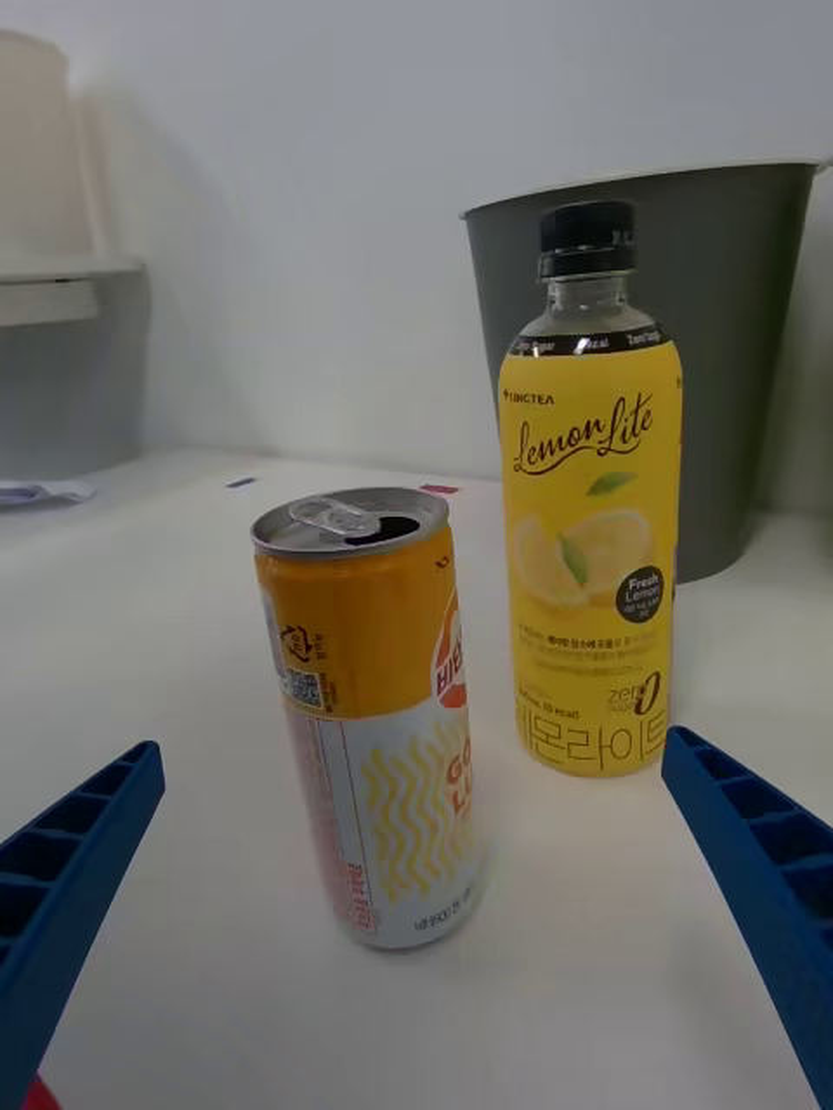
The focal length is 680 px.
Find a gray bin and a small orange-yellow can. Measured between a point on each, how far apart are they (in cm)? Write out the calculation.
Gray bin: pixel (731, 339), depth ≈ 36.1 cm
Small orange-yellow can: pixel (372, 711), depth ≈ 17.1 cm
Difference across the image ≈ 23.8 cm
Depth difference = 36.1 − 17.1 = 19.0 cm
Straight-line distance = √(difference across the image² + depth difference²) = √(23.8² + 19.0²) = 30.5 cm
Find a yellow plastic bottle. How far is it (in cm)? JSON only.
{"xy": [592, 541], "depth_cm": 23.1}
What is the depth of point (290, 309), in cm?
79.3
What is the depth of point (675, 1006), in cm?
18.3
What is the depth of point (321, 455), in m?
0.843
